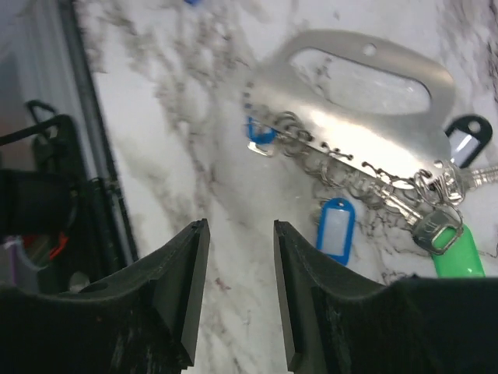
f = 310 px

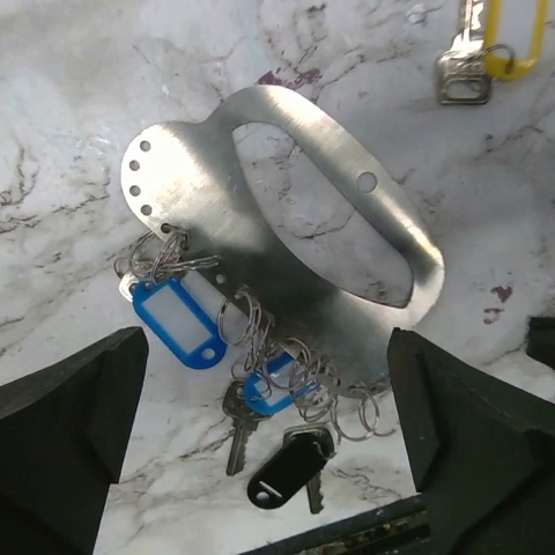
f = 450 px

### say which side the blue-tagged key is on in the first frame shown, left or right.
Right

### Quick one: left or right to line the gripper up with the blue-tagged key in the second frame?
Left

